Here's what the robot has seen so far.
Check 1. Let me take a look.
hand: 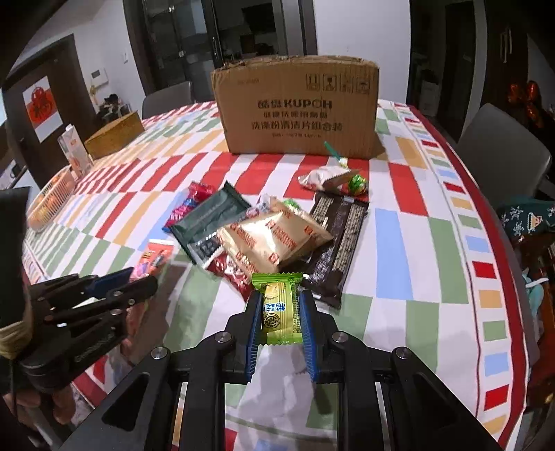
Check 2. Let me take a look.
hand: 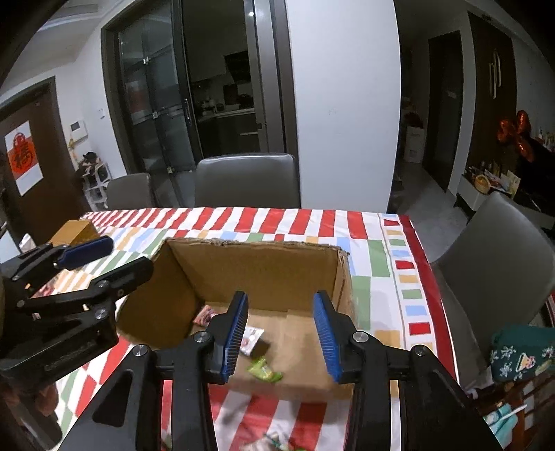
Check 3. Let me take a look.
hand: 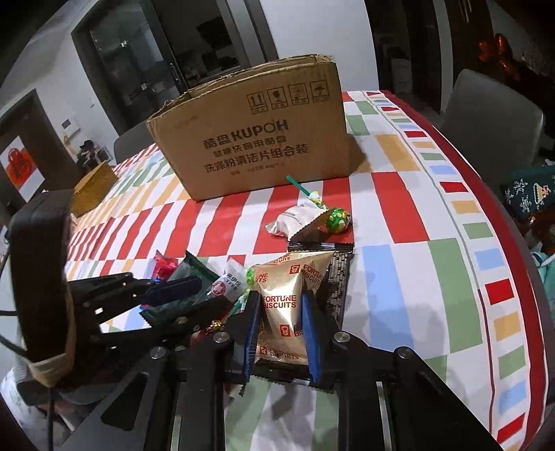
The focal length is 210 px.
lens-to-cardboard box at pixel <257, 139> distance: 223 mm.
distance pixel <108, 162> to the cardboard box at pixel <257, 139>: 2252 mm.
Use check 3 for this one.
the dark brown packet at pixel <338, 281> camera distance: 167 mm.
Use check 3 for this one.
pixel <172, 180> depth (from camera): 400 mm.
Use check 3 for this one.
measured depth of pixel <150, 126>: 203 mm.
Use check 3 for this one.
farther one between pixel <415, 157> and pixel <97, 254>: Pixel <97, 254>.
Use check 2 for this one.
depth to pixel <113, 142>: 1338 mm.
